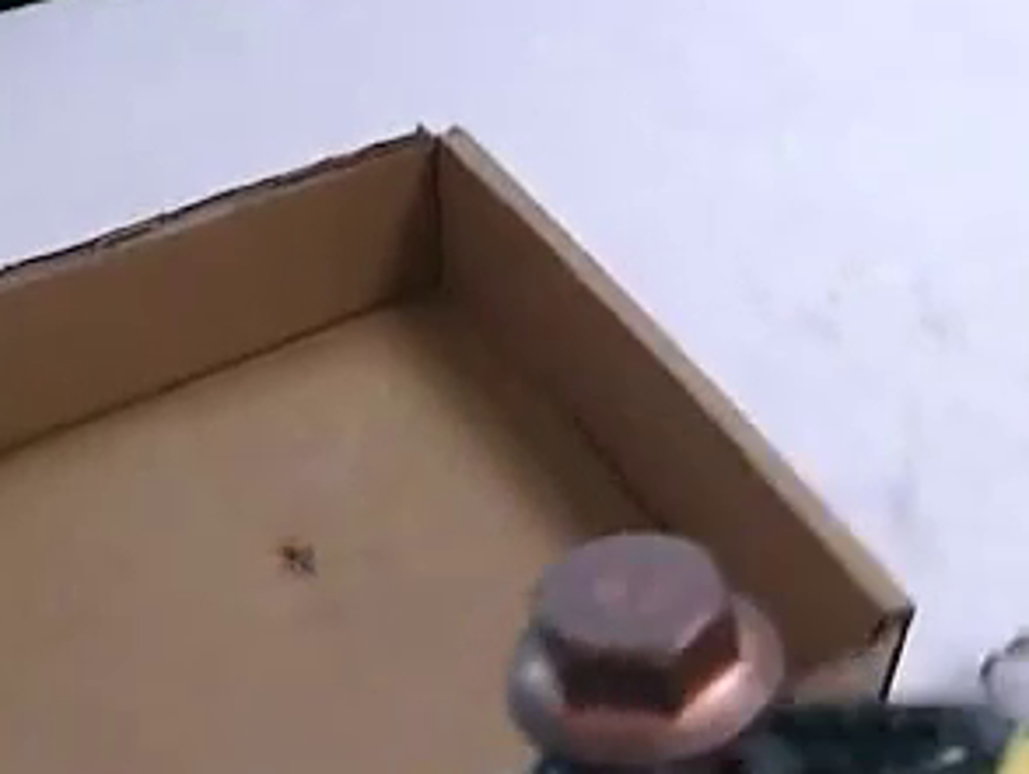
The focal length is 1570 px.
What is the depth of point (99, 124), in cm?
40.5
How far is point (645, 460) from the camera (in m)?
0.317
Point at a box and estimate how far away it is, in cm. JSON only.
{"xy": [141, 541], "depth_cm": 31.4}
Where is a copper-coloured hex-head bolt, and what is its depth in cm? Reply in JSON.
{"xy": [649, 663], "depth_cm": 11.8}
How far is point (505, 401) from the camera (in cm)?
34.3
